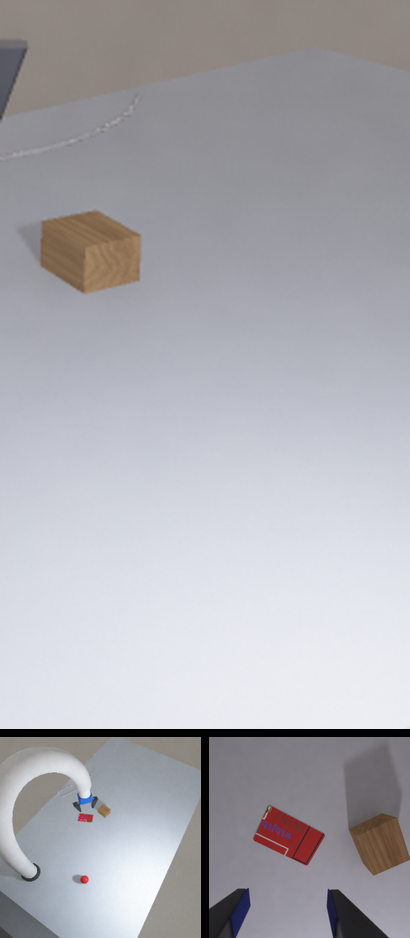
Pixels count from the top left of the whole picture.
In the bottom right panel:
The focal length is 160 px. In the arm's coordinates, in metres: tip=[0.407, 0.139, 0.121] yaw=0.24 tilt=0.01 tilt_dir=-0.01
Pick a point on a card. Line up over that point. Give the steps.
Card: pixel (288, 836)
Spot straight below the gripper: (294, 849)
Gap right in the image ≈ -0.008 m
Gap up in the image ≈ 0.019 m
Image right, in the arm's axes = (cos(yaw), sin(yaw)) = (cos(0.24), sin(0.24)) = (0.971, 0.238)
Image up, in the arm's axes = (-sin(yaw), cos(yaw)) = (-0.238, 0.971)
Move = gap right × image right + gap up × image up = -0.008 × (0.971, 0.238) + 0.019 × (-0.238, 0.971) = (-0.012, 0.017) m
Goal = tip + move = (0.407, 0.139) + (-0.012, 0.017) = (0.395, 0.156) m
Distance to move = √((-0.012)² + 0.017²) = 0.021 m
Lined up to begin with (within 0.02 m)? 0.021 ≥ 0.02, so no
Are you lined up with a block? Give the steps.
Block: pixel (380, 843)
Spot straight below the gripper: (294, 849)
Gap right in the image ≈ 0.104 m
Gap up in the image ≈ 0.021 m
Image right, in the arm's axes = (cos(yaw), sin(yaw)) = (cos(0.24), sin(0.24)) = (0.971, 0.238)
Image up, in the arm's axes = (-sin(yaw), cos(yaw)) = (-0.238, 0.971)
Move = gap right × image right + gap up × image up = 0.104 × (0.971, 0.238) + 0.021 × (-0.238, 0.971) = (0.096, 0.045) m
Goal = tip + move = (0.407, 0.139) + (0.096, 0.045) = (0.503, 0.184) m
Distance to move = √(0.096² + 0.045²) = 0.106 m
Lined up (within 0.02 m)? 0.106 ≥ 0.02, so no
